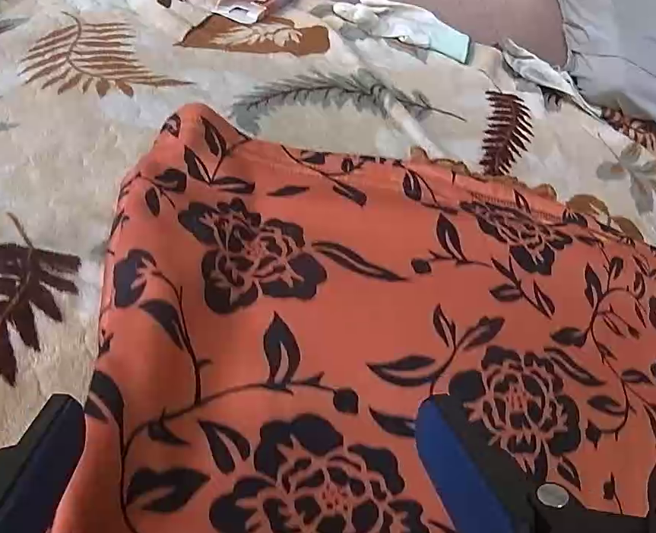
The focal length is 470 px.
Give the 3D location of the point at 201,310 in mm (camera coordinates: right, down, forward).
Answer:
(-53, 19, 191)

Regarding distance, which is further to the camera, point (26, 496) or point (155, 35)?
point (155, 35)

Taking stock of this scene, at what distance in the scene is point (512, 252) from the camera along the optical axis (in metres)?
0.27

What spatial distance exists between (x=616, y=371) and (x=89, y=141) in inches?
14.36

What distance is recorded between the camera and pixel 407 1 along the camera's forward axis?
0.54 meters

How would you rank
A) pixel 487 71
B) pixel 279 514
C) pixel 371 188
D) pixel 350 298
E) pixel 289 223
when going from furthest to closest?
pixel 487 71 > pixel 371 188 > pixel 289 223 > pixel 350 298 > pixel 279 514

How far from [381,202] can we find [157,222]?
12.9 centimetres

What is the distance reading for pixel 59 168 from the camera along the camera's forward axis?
0.25 meters

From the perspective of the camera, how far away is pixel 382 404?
185 millimetres

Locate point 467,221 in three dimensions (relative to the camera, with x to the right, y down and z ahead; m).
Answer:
(0.085, -0.027, 0.272)

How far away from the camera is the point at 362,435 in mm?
174

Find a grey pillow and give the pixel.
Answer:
(619, 2)

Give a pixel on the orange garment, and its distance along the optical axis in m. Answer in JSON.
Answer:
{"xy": [400, 328], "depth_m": 0.212}

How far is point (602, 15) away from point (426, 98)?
12.26 inches

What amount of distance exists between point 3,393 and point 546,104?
622mm

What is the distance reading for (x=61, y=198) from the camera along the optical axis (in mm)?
239

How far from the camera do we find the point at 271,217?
24.2 cm

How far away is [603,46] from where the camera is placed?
475 mm

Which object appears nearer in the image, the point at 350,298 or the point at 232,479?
the point at 232,479
